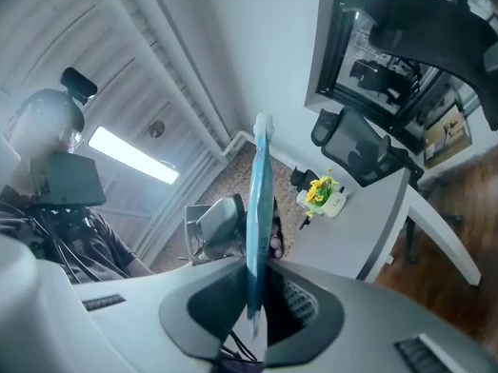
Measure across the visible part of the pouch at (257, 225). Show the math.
Real size ≈ 1.5 cm
Endpoints: (247, 225), (271, 226)
Size in the image = √((271 - 247)² + (226 - 225)²) = 24 px
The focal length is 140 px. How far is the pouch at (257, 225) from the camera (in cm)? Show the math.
Depth = focal length · real size / size in the image = 140 · 1.5 / 24 = 8.8 cm
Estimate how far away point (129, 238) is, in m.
2.21
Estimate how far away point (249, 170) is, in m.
2.56
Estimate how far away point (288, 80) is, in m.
1.15
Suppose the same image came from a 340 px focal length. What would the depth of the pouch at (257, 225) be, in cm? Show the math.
Depth = focal length · real size / size in the image = 340 · 1.5 / 24 = 21.2 cm
